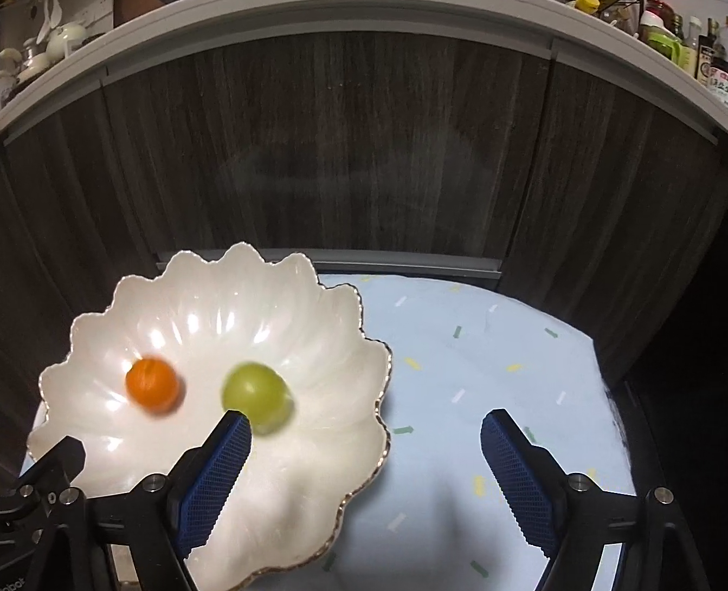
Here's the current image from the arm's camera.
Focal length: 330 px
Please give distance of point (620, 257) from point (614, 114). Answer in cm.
25.3 cm
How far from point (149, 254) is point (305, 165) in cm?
33.3 cm
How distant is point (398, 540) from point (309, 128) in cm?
42.1 cm
